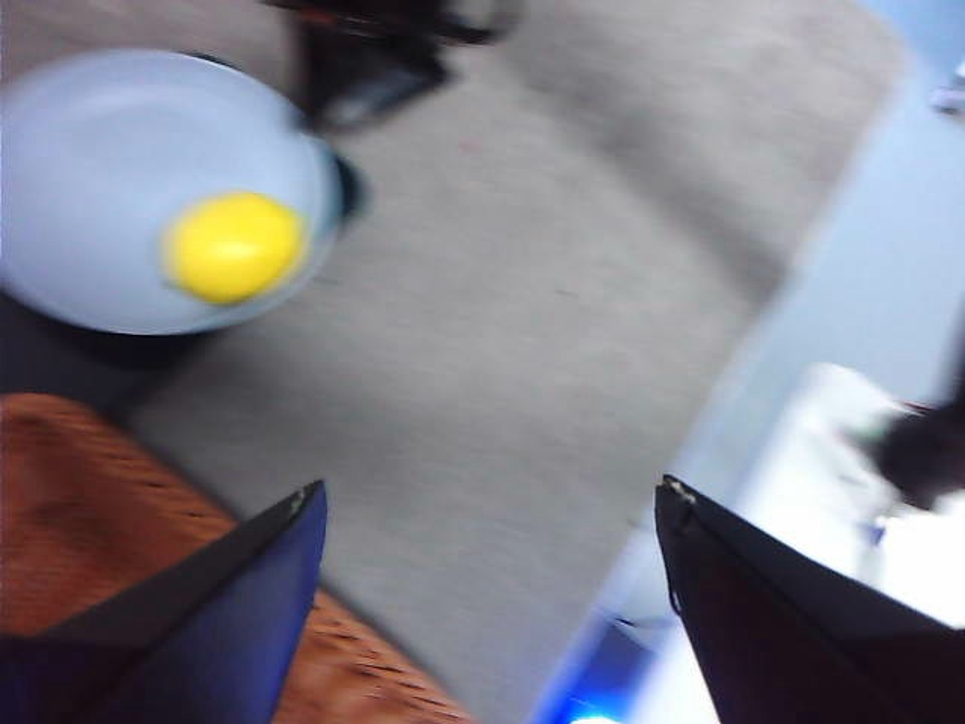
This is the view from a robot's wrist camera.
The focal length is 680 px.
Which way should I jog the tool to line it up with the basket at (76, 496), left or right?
Left.
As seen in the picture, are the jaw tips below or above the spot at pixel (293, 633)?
Above.
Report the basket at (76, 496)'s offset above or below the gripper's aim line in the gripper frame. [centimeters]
Down: 11.6 cm.
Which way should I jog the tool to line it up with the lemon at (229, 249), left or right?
Left.
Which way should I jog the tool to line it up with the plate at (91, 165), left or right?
Left.
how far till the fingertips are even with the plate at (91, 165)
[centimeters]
About 34.6 cm.
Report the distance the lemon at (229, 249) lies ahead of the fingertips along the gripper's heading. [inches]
About 10.6 in.
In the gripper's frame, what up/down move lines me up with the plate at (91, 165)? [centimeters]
Up: 3.6 cm.
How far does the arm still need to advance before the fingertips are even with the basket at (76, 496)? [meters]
About 0.190 m.
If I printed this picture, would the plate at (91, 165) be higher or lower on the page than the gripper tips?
Higher.
